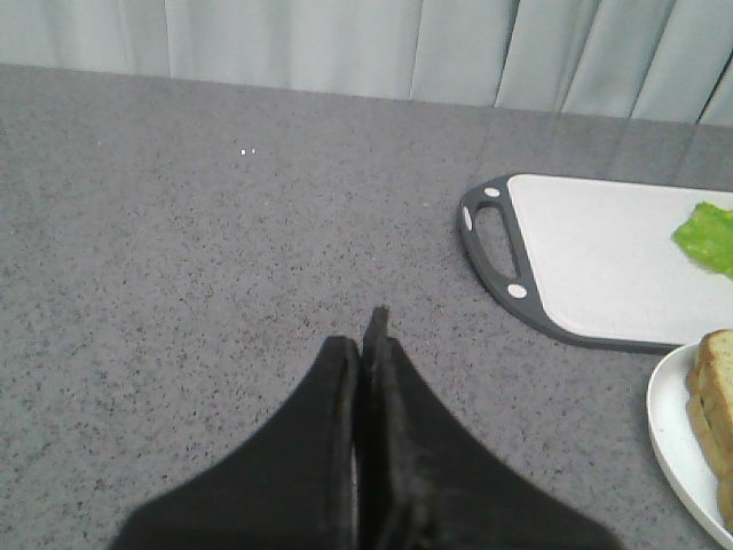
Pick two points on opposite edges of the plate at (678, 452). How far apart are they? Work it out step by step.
Real size ~ 11.1 cm
Opposite edges: (667, 355), (697, 520)
Size in pixels = sqrt((697 - 667)**2 + (520 - 355)**2) = 168 px
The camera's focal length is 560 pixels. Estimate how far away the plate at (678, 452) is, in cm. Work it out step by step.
Distance = focal length * real size / size in pixels = 560 * 11.1 / 168 = 37.0 cm
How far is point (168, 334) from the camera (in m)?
0.40
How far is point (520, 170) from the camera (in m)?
0.62
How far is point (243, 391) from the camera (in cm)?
36.5
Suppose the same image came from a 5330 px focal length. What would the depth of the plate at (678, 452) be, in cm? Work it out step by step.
Distance = focal length * real size / size in pixels = 5330 * 11.1 / 168 = 352.2 cm
